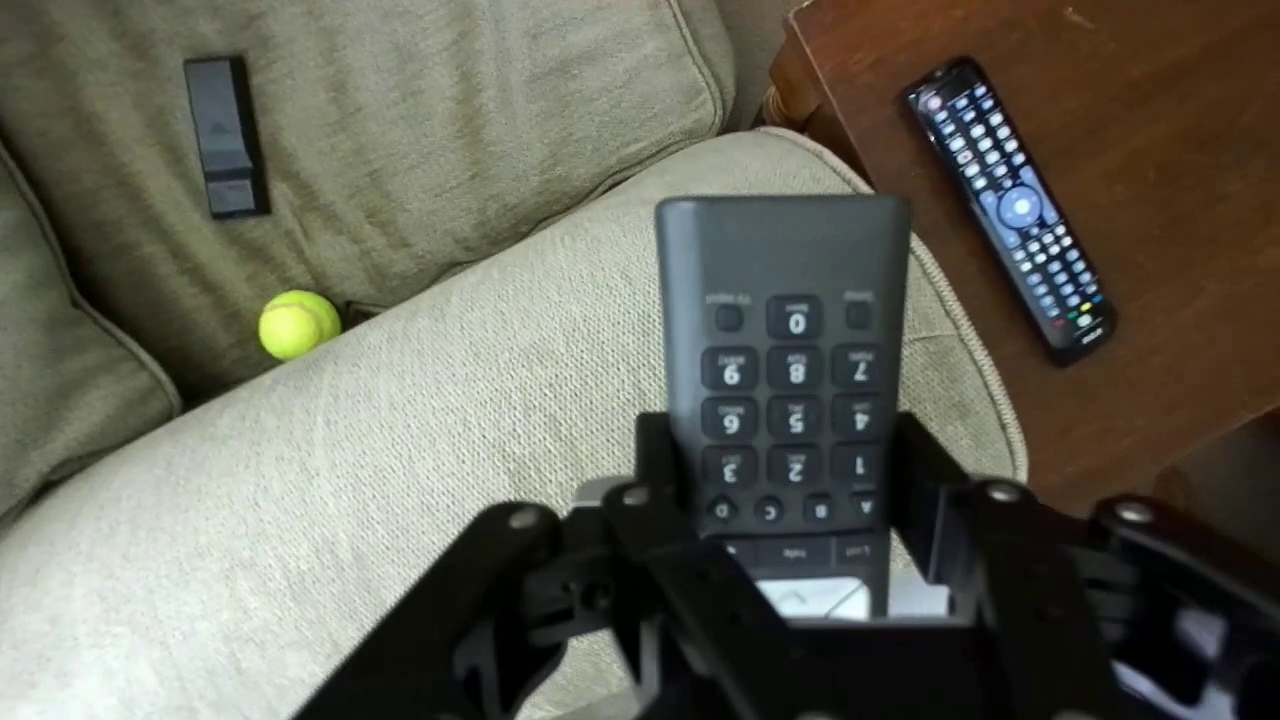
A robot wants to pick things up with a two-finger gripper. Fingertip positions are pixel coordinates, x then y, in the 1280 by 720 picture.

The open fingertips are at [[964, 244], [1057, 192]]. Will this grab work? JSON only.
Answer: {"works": true}

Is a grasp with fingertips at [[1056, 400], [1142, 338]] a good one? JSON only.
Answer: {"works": false, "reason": "misses"}

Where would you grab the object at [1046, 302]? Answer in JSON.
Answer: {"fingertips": [[962, 244], [1054, 186]]}

